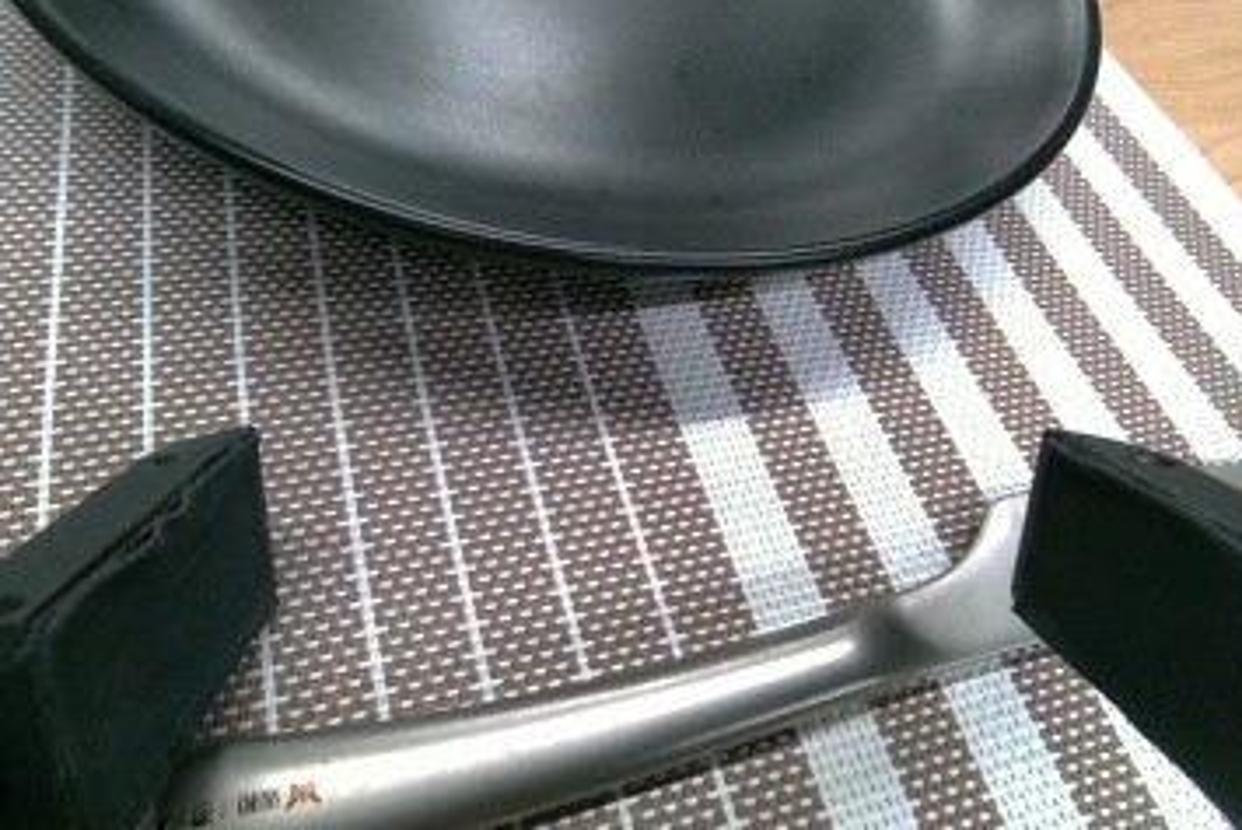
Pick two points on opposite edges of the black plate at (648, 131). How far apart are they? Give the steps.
Actual size ≈ 14.1 cm
Edges: (169, 131), (1072, 131)
Apparent size = 1072 - 169 = 903 px
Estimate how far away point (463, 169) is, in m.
0.128
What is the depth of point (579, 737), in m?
0.090
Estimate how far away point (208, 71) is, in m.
0.121
